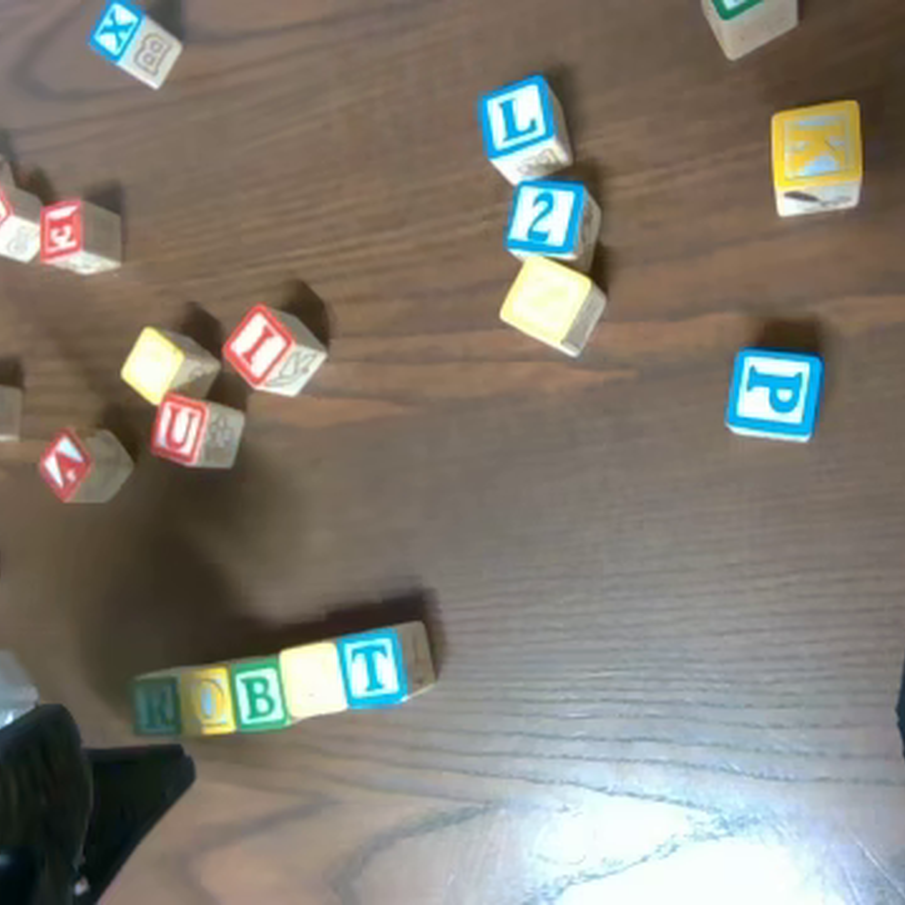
Relative to the gripper's fingertips, the more distant of the yellow block at pixel [312, 667] and the blue-framed cube at pixel [775, 390] is the yellow block.
the way the yellow cube at pixel [815, 129] has to move sideways to be horizontally centred in the shot: left.
Toward the yellow block at pixel [312, 667], the yellow cube at pixel [815, 129] must move in the image in this vertical direction: down.
